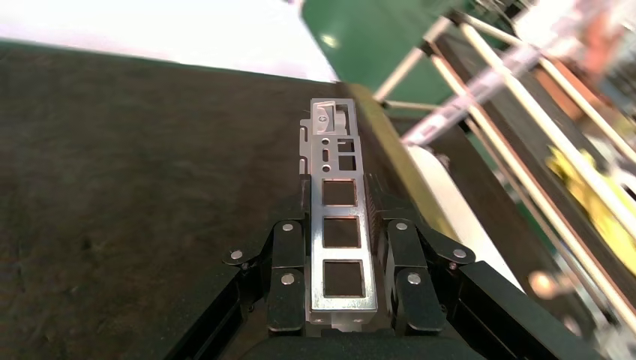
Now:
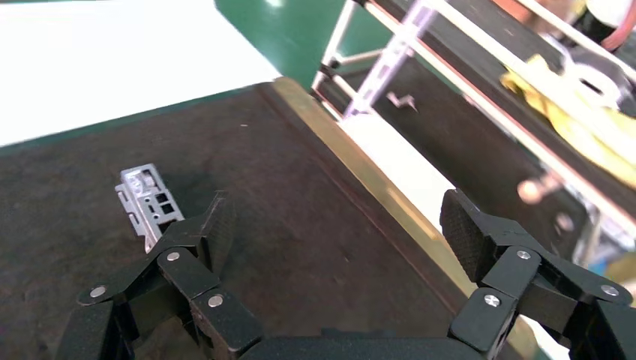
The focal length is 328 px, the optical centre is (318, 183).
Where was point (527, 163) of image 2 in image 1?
[544, 255]
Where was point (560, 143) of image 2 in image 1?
[596, 240]
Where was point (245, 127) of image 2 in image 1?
hidden
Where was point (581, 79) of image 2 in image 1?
[624, 185]
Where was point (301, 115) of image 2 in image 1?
[372, 123]
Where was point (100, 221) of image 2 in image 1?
[167, 148]
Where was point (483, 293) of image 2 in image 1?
on the gripper
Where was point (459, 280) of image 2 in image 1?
hidden
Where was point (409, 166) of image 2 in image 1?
[454, 210]
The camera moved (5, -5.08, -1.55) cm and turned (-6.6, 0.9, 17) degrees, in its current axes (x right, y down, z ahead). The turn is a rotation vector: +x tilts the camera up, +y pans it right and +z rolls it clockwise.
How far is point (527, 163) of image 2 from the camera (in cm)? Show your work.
Same point in image 1: (544, 255)
Lens distortion: small
With the camera's turn undone = (544, 255) rotated by (6.6, -0.9, -17) degrees = (541, 149)
Parallax in x = 541 − 527 = 14 px
Pixels from centre = 541 − 318 = 223 px
Depth = (focal length × move right − pixels from centre × move ahead) ÷ parallax = (328 × 5 − 223 × (-1.55)) ÷ 14 = (1640 − (-345.65)) ÷ 14 = 1985.65 ÷ 14 = 141.8 cm
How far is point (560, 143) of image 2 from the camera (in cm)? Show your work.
Same point in image 1: (596, 240)
Lens distortion: small
With the camera's turn undone = (596, 240) rotated by (6.6, -0.9, -17) degrees = (587, 120)
Parallax in x = 587 − 560 = 27 px
Pixels from centre = 587 − 318 = 269 px
Depth = (focal length × move right − pixels from centre × move ahead) ÷ parallax = (328 × 5 − 269 × (-1.55)) ÷ 27 = (1640 − (-416.95)) ÷ 27 = 2056.95 ÷ 27 = 76.2 cm
